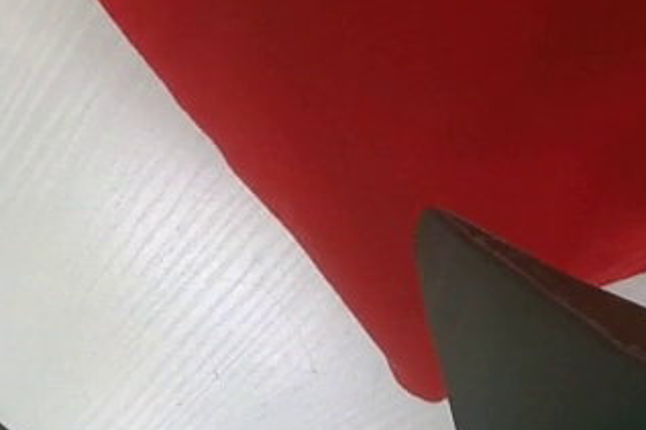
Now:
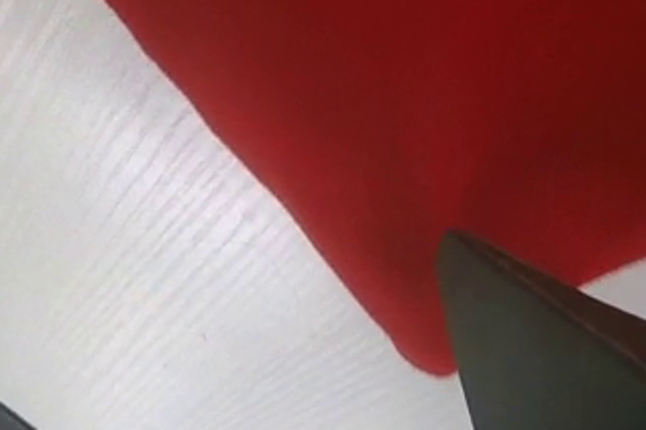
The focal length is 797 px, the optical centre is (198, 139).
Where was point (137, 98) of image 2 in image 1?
[164, 152]
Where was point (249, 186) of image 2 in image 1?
[260, 229]
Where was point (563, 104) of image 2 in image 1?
[518, 149]
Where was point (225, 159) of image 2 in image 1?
[240, 205]
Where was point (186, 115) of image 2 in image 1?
[207, 164]
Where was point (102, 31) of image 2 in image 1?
[136, 92]
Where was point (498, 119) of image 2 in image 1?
[466, 161]
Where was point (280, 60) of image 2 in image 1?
[287, 110]
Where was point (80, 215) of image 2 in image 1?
[108, 257]
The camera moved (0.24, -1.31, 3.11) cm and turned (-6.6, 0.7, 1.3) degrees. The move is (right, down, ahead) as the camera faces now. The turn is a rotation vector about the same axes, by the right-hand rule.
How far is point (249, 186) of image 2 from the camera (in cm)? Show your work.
In image 1: (260, 229)
Lens distortion: small
Corrected for the turn = (260, 229) rotated by (6.6, -0.7, -1.3) degrees = (251, 135)
Shift in y = 135 - 186 = -51 px
Pixels from centre = 135 - 139 = -4 px
Depth = (focal length * move down - pixels from centre * move ahead) / shift = (797 * (-1.31) - (-4) * 3.11) / (-51) = (-1044.07 - (-12.44)) / (-51) = -1031.63 / (-51) = 20.2 cm
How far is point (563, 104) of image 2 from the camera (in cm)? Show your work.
In image 1: (518, 149)
Lens distortion: small
Corrected for the turn = (518, 149) rotated by (6.6, -0.7, -1.3) degrees = (508, 50)
Shift in x = 508 - 563 = -55 px
Pixels from centre = 508 - 198 = 310 px
Depth = (focal length * move right - pixels from centre * move ahead) / shift = (797 * 0.24 - 310 * 3.11) / (-55) = (191.28 - 964.1) / (-55) = -772.82 / (-55) = 14.1 cm
